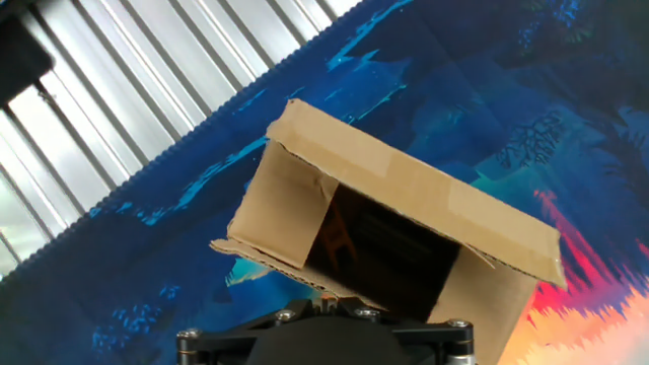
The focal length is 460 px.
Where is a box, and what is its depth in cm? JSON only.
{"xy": [357, 219], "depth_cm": 43.5}
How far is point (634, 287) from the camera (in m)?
0.455
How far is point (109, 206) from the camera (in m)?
0.455
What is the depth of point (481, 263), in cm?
31.5
